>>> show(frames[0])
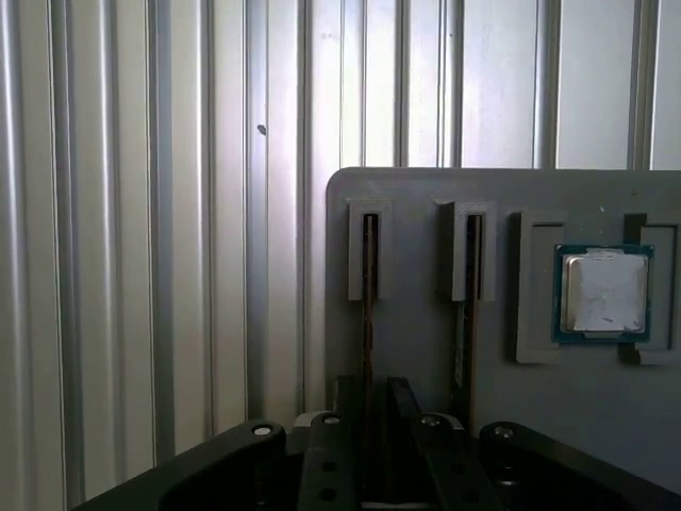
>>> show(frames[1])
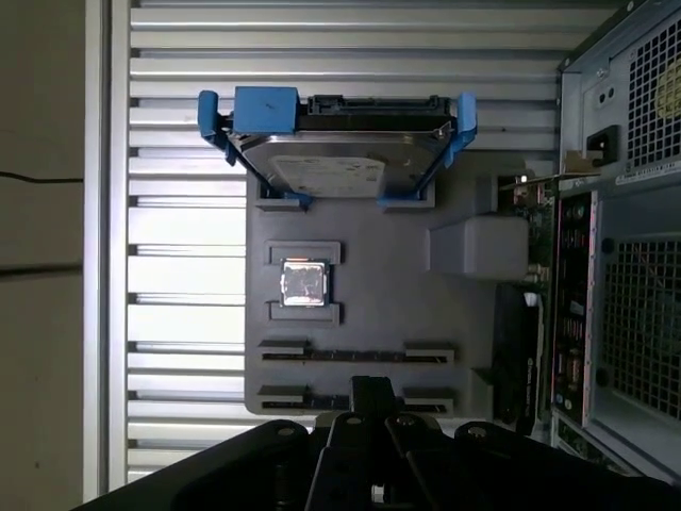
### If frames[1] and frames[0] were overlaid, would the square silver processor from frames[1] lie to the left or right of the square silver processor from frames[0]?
left

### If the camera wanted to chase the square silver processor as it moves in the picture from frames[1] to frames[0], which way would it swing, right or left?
right

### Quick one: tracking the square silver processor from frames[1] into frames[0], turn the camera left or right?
right

